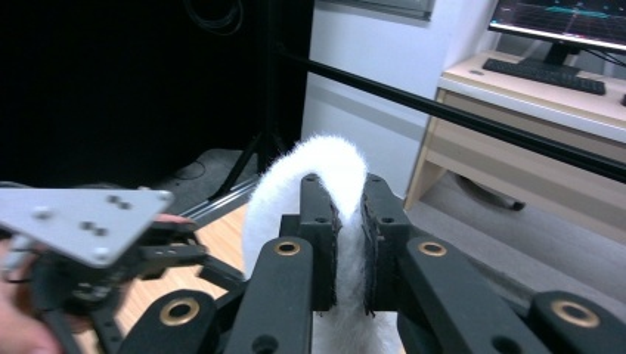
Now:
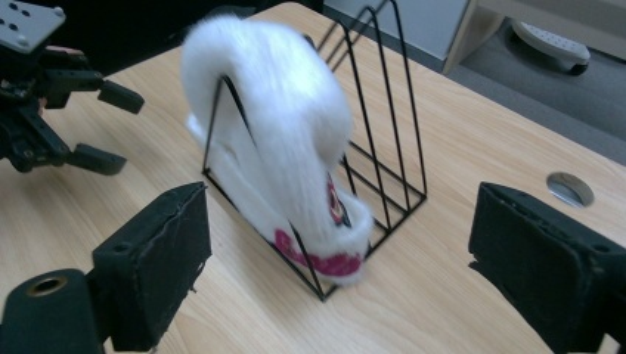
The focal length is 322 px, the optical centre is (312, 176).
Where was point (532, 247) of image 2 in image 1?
on the gripper
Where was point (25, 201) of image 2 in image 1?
out of view
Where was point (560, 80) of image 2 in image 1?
[505, 215]
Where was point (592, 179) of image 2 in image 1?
out of view
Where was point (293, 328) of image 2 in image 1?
out of view
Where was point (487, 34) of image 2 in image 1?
[440, 173]
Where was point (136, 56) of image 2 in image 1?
hidden
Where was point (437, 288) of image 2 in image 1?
out of view
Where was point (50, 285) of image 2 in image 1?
on the gripper
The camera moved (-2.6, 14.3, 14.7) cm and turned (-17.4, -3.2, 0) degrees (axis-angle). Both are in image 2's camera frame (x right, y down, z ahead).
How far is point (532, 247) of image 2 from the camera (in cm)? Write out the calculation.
Match in image 1: it moves with the camera, so can't triangulate
Depth: about 7.0 cm
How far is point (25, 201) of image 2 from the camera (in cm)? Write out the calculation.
Match in image 1: out of view, so can't triangulate
Depth: about 32.8 cm
